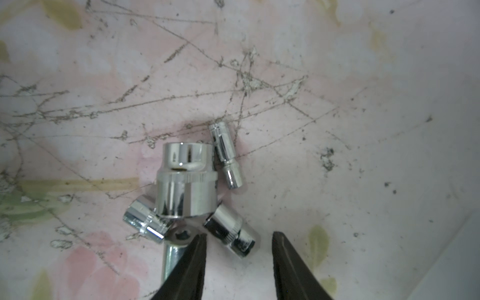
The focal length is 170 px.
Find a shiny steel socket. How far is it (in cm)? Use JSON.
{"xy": [219, 128], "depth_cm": 9.5}
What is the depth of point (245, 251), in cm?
9.7
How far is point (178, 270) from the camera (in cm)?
6.8
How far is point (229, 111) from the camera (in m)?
0.104
